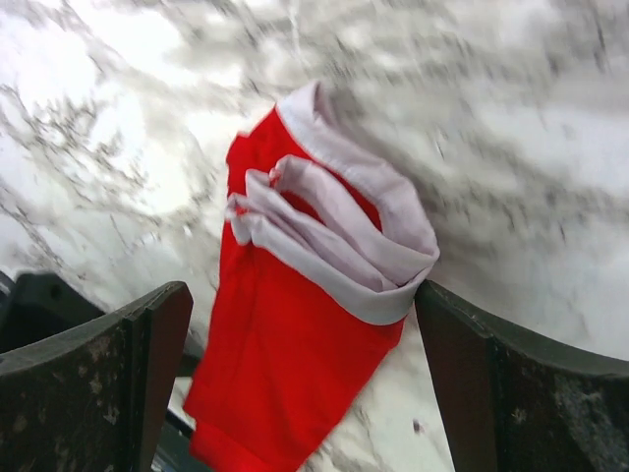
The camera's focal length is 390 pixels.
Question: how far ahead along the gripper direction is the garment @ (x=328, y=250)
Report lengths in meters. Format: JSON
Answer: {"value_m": 0.012}

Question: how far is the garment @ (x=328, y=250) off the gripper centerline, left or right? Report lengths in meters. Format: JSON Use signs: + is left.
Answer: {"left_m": -0.010}

